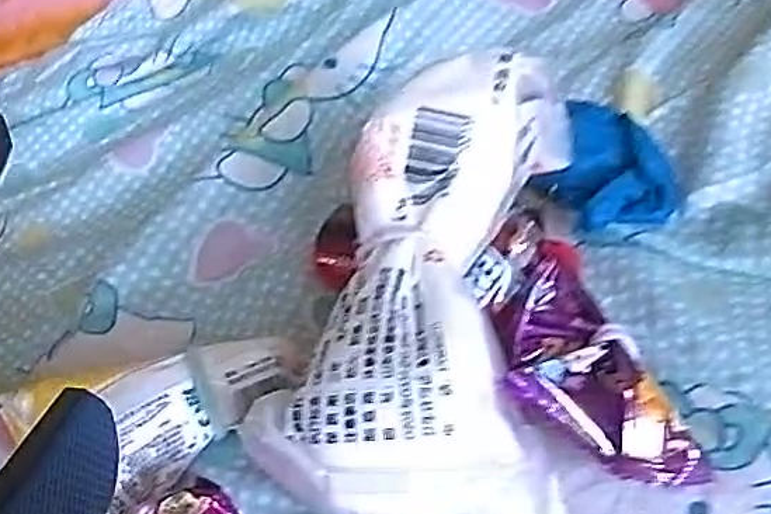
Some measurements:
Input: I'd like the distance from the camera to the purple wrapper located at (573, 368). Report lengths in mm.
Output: roughly 232 mm
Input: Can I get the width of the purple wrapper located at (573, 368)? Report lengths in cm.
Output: roughly 3.1 cm
